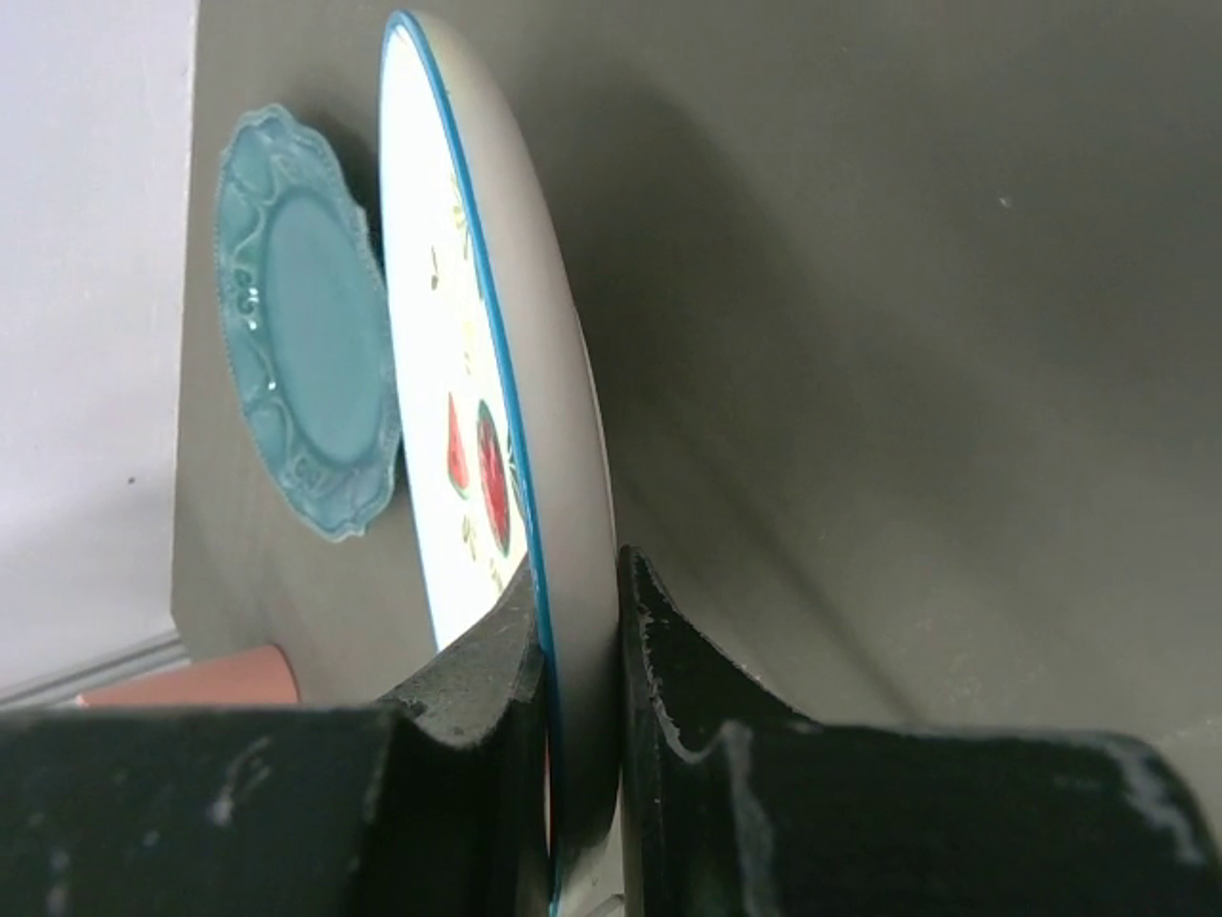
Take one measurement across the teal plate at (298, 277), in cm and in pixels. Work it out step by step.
True span ≈ 20.1 cm
Edges: (277, 105), (332, 539)
Span in pixels = √((332 - 277)² + (539 - 105)²) = 437 px
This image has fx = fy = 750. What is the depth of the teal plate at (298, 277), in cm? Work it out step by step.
Depth = focal length · true span / span in pixels = 750 · 20.1 / 437 = 34.5 cm
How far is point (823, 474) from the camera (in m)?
0.187
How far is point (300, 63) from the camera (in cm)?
34.0
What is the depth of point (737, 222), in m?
0.189
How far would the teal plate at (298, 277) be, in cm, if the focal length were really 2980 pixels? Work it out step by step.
Depth = focal length · true span / span in pixels = 2980 · 20.1 / 437 = 137.1 cm
